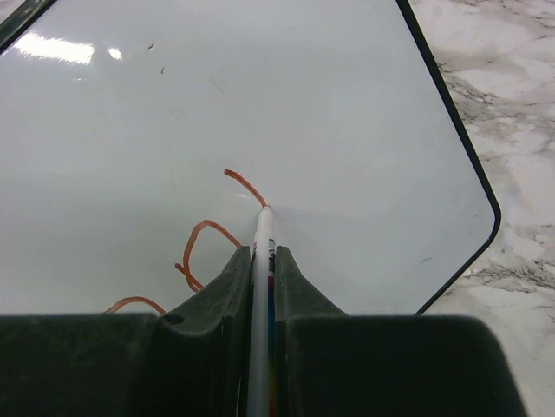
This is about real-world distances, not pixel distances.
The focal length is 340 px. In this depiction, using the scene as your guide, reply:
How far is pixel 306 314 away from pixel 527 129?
1.070 ft

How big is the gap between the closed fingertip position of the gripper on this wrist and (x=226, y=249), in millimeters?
48

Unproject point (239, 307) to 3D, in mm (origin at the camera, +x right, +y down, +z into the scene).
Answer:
(-11, 26, 91)

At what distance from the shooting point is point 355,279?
234 mm

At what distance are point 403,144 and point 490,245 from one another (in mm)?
150

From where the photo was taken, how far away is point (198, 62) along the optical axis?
0.15 meters

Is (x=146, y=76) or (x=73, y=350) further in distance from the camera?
(x=146, y=76)

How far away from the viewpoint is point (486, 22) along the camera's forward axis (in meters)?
0.33

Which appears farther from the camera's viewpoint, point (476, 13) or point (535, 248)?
point (476, 13)

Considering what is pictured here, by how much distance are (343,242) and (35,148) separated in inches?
6.70

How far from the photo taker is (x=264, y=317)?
104 millimetres

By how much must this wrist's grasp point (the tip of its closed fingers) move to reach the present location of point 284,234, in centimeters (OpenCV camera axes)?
(0.9, -0.5, 5.2)

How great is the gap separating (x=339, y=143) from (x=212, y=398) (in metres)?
0.16

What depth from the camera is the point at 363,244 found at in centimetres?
22.6

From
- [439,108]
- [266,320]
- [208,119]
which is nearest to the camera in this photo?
[266,320]

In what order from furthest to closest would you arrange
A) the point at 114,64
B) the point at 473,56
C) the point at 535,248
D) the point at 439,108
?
1. the point at 473,56
2. the point at 535,248
3. the point at 439,108
4. the point at 114,64

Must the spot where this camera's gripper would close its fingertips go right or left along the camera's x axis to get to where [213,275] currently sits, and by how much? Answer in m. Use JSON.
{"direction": "left", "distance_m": 0.032}

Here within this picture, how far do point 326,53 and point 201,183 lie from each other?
9.3 cm

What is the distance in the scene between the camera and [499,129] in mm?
307

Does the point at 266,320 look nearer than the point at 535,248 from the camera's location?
Yes

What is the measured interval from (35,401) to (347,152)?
7.35 inches

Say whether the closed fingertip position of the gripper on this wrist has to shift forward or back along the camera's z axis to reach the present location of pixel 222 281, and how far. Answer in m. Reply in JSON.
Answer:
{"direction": "back", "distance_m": 0.044}

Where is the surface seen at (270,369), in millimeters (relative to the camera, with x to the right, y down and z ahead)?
(-3, 41, 88)

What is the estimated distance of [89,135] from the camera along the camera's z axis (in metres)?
0.15

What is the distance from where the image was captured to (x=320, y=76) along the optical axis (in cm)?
17.8

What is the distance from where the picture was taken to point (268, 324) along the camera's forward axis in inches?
4.01

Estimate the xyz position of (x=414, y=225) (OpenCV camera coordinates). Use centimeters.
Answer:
(9.4, 1.1, 23.8)
